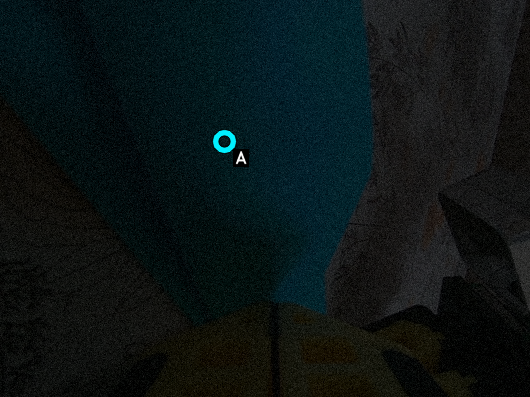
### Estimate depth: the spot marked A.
6.8 centimeters

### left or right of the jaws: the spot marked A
Left

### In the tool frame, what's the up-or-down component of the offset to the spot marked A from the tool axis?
Up by 5.3 centimeters

